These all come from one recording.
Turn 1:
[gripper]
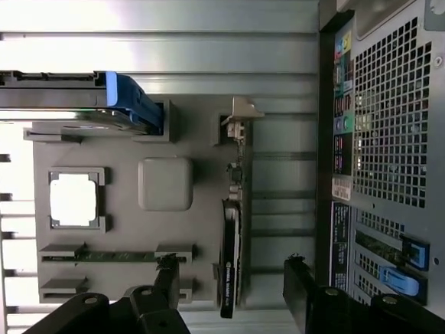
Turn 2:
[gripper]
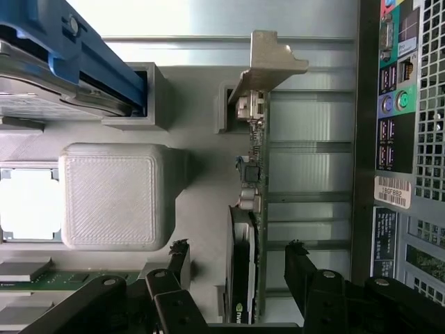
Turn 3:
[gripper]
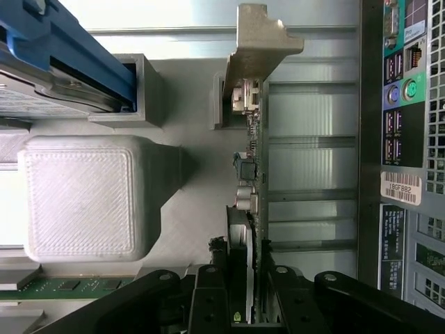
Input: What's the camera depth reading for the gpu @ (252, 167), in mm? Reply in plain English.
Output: Around 138 millimetres.
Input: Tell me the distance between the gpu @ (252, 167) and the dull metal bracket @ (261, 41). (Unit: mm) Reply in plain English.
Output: Looks like 69 millimetres.
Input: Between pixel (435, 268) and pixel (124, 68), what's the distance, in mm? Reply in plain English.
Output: Estimated: 220 millimetres.
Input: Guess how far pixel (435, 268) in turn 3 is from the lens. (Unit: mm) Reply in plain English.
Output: I'd say 170 millimetres.
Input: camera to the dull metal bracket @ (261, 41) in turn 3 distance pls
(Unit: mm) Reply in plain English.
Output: It's roughly 80 millimetres from the lens.
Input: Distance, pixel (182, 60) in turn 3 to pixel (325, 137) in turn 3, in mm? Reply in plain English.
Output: About 118 millimetres, straight-line.
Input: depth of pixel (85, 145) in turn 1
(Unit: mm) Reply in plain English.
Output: 296 millimetres.
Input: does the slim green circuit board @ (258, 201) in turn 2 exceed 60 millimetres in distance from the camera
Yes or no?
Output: yes
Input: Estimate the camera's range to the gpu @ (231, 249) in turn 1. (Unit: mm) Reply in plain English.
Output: Somewhere near 230 millimetres.
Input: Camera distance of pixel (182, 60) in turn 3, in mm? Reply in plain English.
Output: About 196 millimetres.
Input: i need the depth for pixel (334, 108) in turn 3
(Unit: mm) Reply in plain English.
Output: The depth is 201 millimetres.
